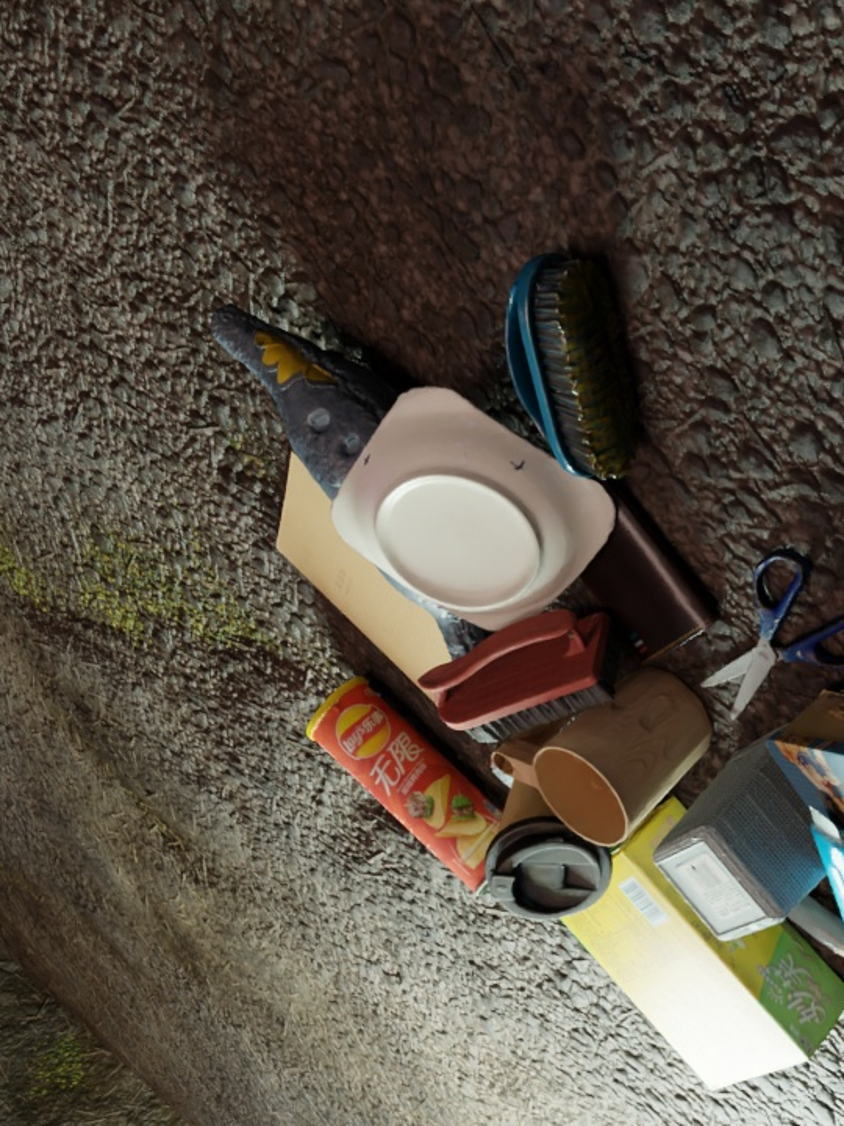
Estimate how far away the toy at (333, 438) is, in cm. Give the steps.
Opposite edges: (229, 306), (470, 650)
Actual size parallel to the image plane ≈ 30.2 cm
Size in the image = √((470 - 229)² + (650 - 306)²) = 420 px
Focal length ≈ 1430 px
Depth = focal length × actual size / size in the image = 1430 × 30.2 / 420 = 102.8 cm
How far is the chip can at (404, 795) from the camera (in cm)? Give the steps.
Opposite edges: (325, 698), (487, 852)
Actual size parallel to the image plane ≈ 19.9 cm
Size in the image = √((487 - 325)² + (852 - 698)²) = 224 px
Depth = focal length × actual size / size in the image = 1430 × 19.9 / 224 = 127.0 cm
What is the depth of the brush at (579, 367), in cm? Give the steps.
Opposite edges: (545, 254), (593, 479)
Actual size parallel to the image plane ≈ 13.9 cm
Size in the image = √((593 - 545)² + (479 - 254)²) = 230 px
Depth = focal length × actual size / size in the image = 1430 × 13.9 / 230 = 86.4 cm
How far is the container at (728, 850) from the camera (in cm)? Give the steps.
Opposite edges: (685, 901), (803, 799)
Actual size parallel to the image plane ≈ 10.3 cm
Size in the image = √((803 - 685)² + (901 - 799)²) = 156 px
Depth = focal length × actual size / size in the image = 1430 × 10.3 / 156 = 94.4 cm
